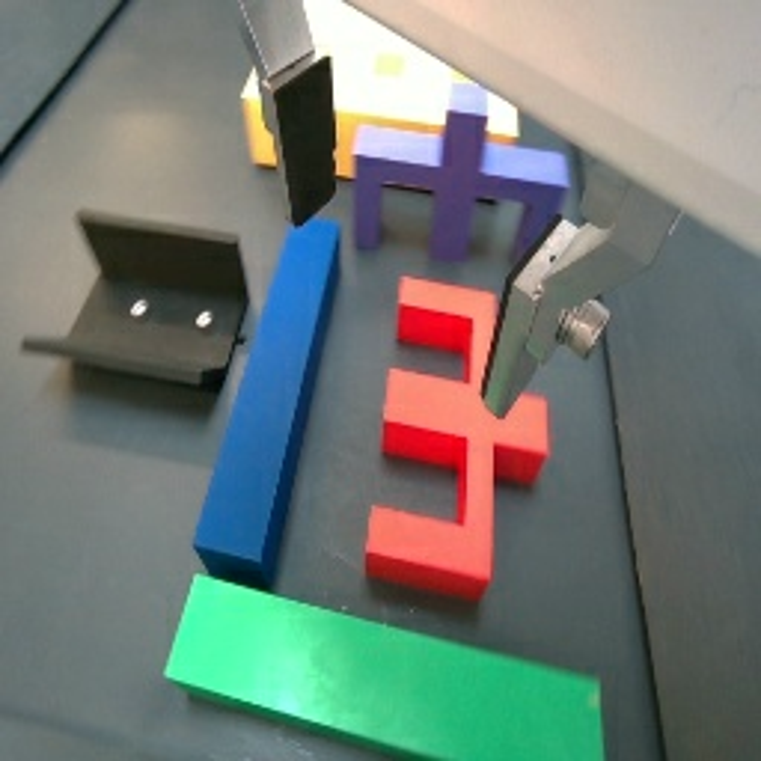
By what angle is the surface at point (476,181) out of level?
89 deg.
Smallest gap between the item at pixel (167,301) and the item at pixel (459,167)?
9.4cm.
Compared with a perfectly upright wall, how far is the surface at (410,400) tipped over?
89 deg.
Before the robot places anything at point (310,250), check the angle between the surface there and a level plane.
1 deg.
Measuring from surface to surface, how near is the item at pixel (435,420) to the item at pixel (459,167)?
5.0cm.
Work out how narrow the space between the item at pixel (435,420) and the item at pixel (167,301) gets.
11.2cm.
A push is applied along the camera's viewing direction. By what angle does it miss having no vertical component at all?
55 deg.
